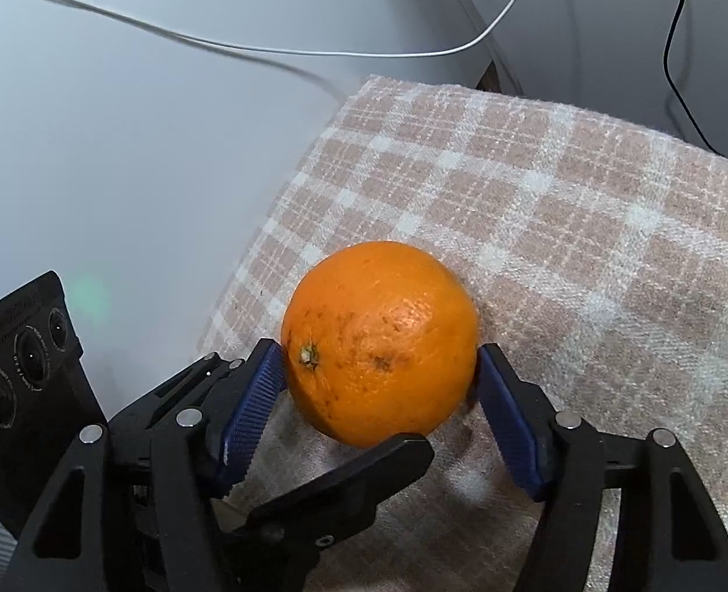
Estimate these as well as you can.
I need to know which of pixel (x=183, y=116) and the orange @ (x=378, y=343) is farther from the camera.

pixel (x=183, y=116)

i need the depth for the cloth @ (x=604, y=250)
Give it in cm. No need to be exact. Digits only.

10

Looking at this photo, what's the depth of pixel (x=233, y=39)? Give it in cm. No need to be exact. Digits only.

18

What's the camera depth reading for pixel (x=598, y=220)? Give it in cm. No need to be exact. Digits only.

10

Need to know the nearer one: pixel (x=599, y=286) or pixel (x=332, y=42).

pixel (x=599, y=286)

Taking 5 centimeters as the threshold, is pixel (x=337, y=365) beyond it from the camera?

Yes

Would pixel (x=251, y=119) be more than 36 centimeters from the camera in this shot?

No

